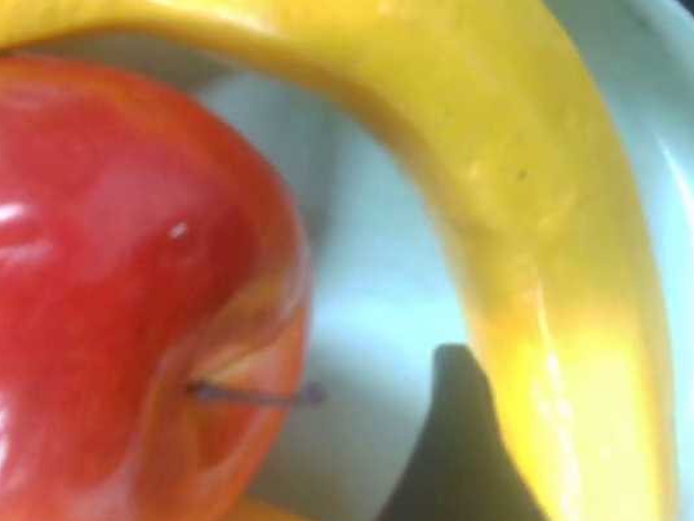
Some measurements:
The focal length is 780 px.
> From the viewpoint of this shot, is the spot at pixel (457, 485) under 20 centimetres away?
yes
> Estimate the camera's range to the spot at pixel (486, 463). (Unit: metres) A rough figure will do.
0.08 metres
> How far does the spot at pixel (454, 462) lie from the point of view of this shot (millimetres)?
81 millimetres
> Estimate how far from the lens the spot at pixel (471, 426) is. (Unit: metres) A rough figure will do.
0.09 metres
